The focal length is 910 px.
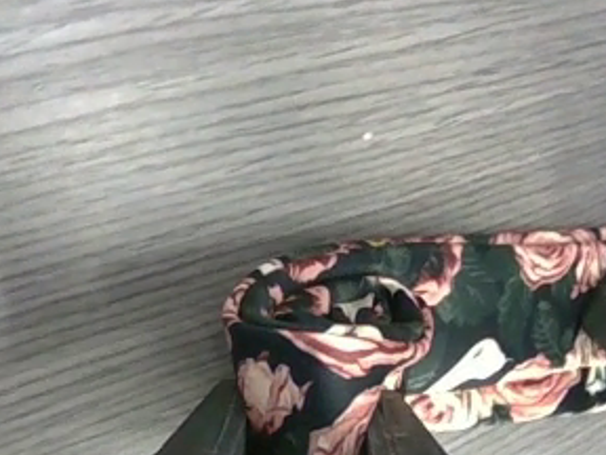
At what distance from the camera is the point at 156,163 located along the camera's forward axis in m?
0.15

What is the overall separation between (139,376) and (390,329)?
50 millimetres

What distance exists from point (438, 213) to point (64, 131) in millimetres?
83

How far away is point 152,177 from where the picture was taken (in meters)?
0.15

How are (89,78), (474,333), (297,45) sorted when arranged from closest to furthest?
(89,78) < (297,45) < (474,333)

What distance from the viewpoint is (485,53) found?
0.639ft

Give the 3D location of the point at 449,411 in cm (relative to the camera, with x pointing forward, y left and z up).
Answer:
(19.2, -3.1, -3.9)

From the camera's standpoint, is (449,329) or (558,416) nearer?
(449,329)

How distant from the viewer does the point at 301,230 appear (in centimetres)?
17.3

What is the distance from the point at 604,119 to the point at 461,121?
4.9 cm

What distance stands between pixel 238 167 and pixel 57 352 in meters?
0.04

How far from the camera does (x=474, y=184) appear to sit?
0.651 feet

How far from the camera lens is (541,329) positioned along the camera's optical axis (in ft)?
0.66

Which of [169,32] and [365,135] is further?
[365,135]

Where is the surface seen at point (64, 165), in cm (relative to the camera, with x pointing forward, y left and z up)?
(14.4, 3.7, 1.0)

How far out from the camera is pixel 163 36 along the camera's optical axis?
0.498 feet

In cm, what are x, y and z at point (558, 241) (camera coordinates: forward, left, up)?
(20.5, -5.8, -0.3)

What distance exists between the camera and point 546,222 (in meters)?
0.21

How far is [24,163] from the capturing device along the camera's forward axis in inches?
5.55

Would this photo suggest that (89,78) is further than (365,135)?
No

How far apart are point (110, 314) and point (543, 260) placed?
0.10m

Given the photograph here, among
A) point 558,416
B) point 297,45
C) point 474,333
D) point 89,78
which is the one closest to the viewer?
point 89,78

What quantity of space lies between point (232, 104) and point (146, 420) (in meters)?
0.06
